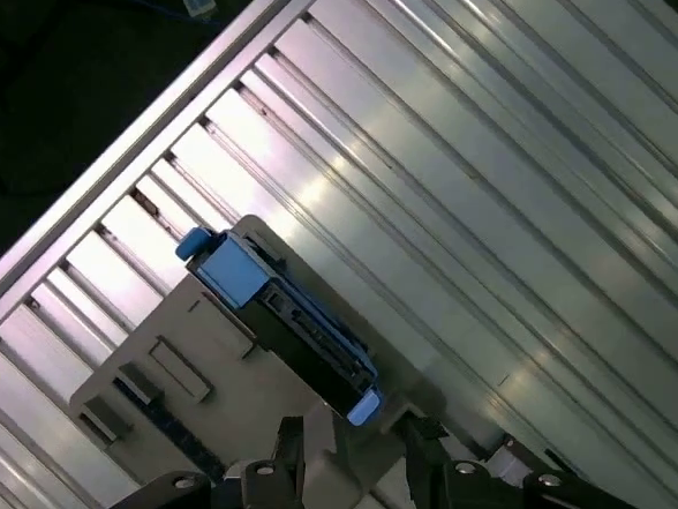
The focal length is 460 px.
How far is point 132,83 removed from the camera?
1185mm

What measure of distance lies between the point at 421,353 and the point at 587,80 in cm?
26.4

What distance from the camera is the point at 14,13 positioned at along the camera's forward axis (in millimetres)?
1170

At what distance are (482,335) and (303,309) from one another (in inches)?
8.07

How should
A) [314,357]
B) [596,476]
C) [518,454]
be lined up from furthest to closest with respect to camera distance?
[596,476], [518,454], [314,357]

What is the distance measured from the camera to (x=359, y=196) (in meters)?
0.373

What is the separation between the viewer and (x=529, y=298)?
37.4 cm

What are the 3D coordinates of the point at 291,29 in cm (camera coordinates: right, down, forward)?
(-3.9, -18.4, 37.4)

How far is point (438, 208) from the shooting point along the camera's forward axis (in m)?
0.375

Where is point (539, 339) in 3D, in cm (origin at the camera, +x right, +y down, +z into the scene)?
(16.2, 6.9, 37.3)

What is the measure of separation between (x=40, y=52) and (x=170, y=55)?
337 millimetres

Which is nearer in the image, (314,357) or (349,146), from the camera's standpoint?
(314,357)

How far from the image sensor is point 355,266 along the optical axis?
1.214 ft

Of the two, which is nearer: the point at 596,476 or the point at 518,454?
the point at 518,454

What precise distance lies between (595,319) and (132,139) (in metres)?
0.403

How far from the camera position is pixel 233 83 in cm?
37.2

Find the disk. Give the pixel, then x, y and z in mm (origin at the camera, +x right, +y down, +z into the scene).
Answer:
(286,317), at (-24, 29, 209)

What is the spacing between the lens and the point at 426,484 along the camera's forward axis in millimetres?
120
